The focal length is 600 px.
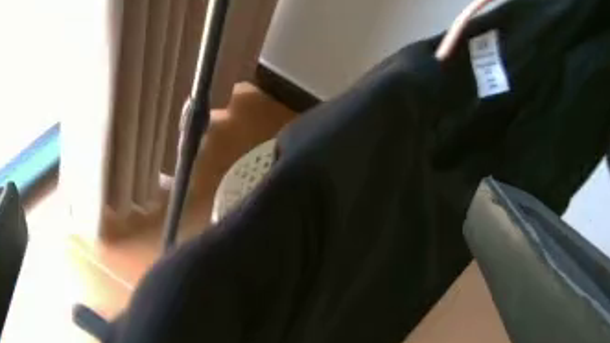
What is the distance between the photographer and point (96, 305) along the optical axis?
4.324ft

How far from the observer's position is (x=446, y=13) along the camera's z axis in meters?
1.511

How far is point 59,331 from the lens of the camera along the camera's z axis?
1253 millimetres

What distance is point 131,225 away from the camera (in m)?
1.483

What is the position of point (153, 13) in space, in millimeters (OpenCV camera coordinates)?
(-253, -263, 994)

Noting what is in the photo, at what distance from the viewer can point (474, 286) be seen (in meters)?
1.662

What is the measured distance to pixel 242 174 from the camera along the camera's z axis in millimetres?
1374

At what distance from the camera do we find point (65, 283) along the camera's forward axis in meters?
1.329

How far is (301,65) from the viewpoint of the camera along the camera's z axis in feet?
5.932

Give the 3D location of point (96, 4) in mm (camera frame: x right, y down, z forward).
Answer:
(-316, -254, 892)

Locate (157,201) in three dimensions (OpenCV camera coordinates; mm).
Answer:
(-392, 79, 1549)

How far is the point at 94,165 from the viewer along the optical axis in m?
1.199
